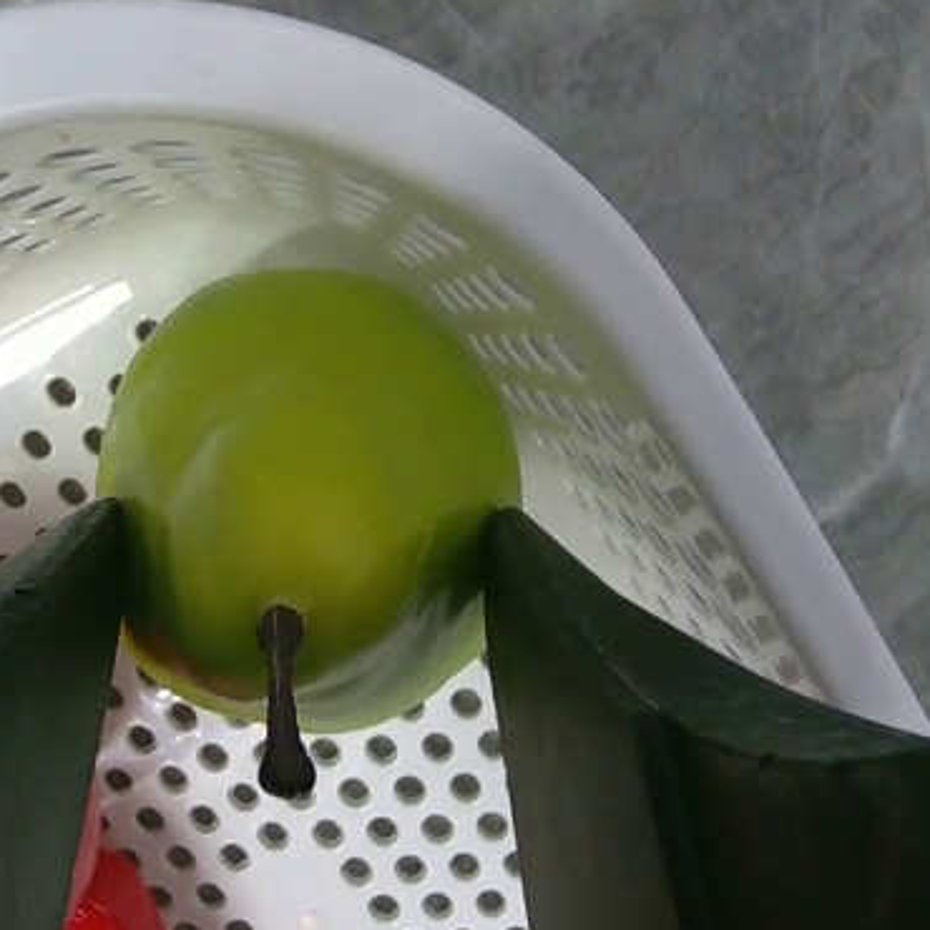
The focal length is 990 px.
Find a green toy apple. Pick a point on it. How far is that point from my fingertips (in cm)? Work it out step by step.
Where the fingertips would meet: pixel (301, 532), depth ~ 14.9 cm
Green toy apple: pixel (302, 415), depth ~ 12.8 cm
Forward = object depth - fingertip depth = 12.8 - 14.9 = -2.1 cm
Right of the fingertips ~ 0.1 cm
Down from the fingertips ~ -1.8 cm
Distance = sqrt(forward**2 + right**2 + down**2) = sqrt((-2.1)**2 + 0.1**2 + (-1.8)**2) = 2.8 cm
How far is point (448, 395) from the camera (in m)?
0.140
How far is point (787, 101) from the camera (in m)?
0.182
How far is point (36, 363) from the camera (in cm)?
19.1
